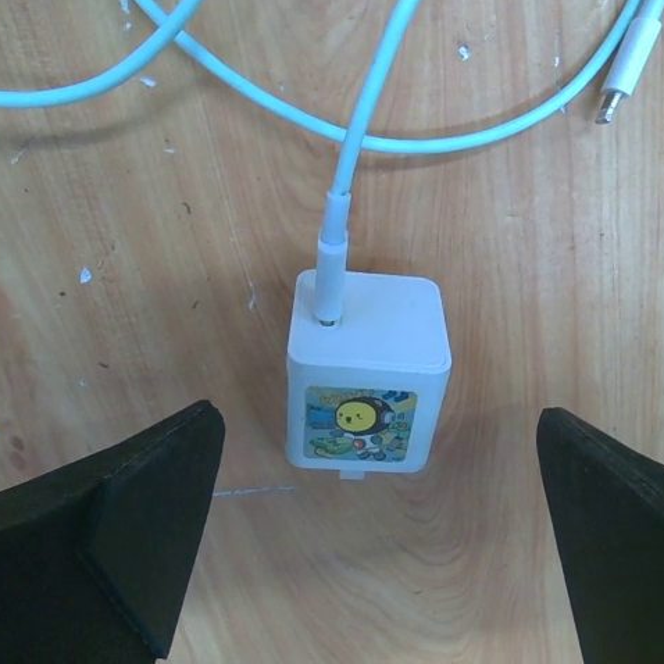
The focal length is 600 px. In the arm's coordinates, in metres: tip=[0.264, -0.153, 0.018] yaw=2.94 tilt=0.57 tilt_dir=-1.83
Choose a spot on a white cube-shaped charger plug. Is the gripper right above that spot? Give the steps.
White cube-shaped charger plug: pixel (371, 361)
Spot straight below the gripper: (381, 411)
Error right in the image ≈ -0.003 m
Error up in the image ≈ 0.024 m
Image right, in the arm's axes = (cos(yaw), sin(yaw)) = (cos(2.94), sin(2.94)) = (-0.980, 0.200)
Image up, in the arm's axes = (-sin(yaw), cos(yaw)) = (-0.200, -0.980)
Move = error right × image right + error up × image up = -0.003 × (-0.980, 0.200) + 0.024 × (-0.200, -0.980) = (-0.002, -0.024) m
Goal = tip + move = (0.264, -0.153) + (-0.002, -0.024) = (0.262, -0.177) m
Distance to move = √((-0.002)² + (-0.024)²) = 0.024 m
Lined up (within 0.02 m)? 0.024 ≥ 0.02, so no
